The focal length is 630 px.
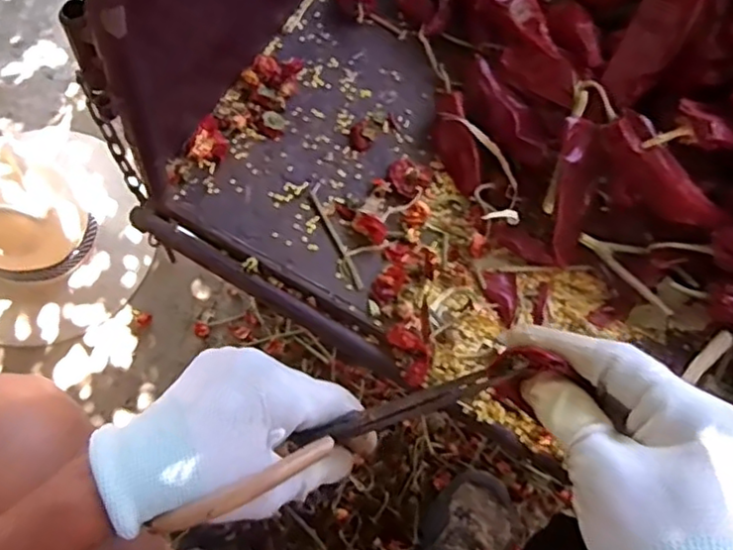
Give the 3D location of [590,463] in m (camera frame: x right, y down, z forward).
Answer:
(0.090, 0.078, 0.283)

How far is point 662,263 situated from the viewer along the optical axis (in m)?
0.432

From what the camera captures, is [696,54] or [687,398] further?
[696,54]

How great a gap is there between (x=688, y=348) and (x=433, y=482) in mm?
404

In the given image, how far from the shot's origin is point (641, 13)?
426 mm

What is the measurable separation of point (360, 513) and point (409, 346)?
1.386 feet

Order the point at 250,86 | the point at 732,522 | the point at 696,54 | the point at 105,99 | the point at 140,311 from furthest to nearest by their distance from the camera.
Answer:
the point at 140,311, the point at 250,86, the point at 696,54, the point at 105,99, the point at 732,522

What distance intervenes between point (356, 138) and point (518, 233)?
13.8 cm

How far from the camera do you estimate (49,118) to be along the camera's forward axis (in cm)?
90.3

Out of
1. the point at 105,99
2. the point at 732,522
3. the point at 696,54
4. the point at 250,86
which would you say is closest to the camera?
the point at 732,522

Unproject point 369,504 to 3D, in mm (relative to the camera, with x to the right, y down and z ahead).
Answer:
(0, 274, 768)

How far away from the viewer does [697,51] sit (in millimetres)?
430

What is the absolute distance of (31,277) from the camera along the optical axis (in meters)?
0.779

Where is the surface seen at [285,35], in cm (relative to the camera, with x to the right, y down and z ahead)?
(-6.9, -20.1, 52.7)

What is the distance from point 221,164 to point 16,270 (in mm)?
460

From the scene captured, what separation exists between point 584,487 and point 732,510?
51 mm

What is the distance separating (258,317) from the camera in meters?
0.846

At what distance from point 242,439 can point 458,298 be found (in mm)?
198

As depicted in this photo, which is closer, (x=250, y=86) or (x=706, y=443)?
(x=706, y=443)

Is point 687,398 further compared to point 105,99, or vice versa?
point 105,99

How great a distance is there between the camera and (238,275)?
1.438 feet

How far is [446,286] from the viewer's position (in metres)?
0.441

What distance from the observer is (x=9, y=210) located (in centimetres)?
71.1
